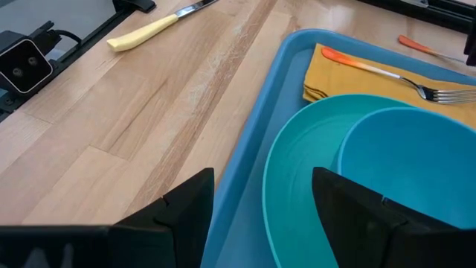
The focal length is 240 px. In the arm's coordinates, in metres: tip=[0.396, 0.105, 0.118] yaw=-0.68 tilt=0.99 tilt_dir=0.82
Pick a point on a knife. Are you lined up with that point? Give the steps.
Knife: at (152, 29)
Going straight down, the gripper lands at: (236, 238)
Error right in the image: about -0.118 m
Error up in the image: about 0.260 m
Image right, in the arm's axes = (cos(yaw), sin(yaw)) = (cos(-0.68), sin(-0.68)) = (0.778, -0.629)
Image up, in the arm's axes = (-sin(yaw), cos(yaw)) = (0.629, 0.778)
Move = error right * image right + error up * image up = -0.118 * (0.778, -0.629) + 0.260 * (0.629, 0.778) = (0.072, 0.277) m
New position = tip + move = (0.396, 0.105) + (0.072, 0.277) = (0.468, 0.382) m
Distance to move = sqrt(0.072^2 + 0.277^2) = 0.286 m
Lined up (within 0.02 m)? 0.286 >= 0.02, so no
